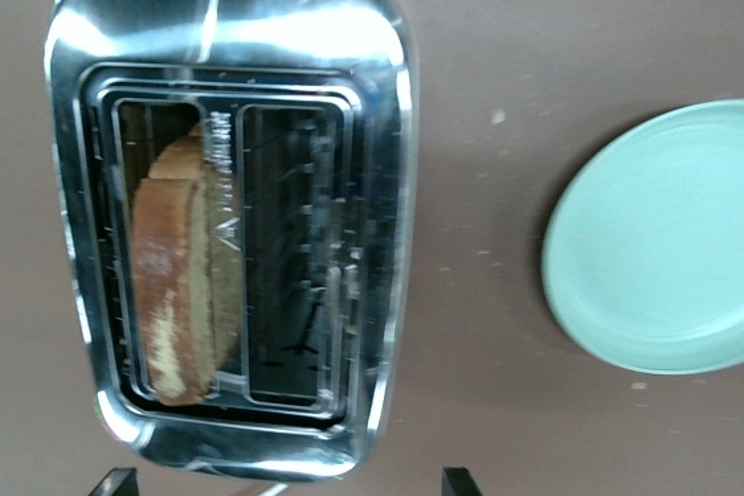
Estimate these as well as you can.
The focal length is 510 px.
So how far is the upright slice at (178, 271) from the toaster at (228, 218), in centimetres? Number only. 5
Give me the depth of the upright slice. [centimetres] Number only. 18
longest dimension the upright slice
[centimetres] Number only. 11
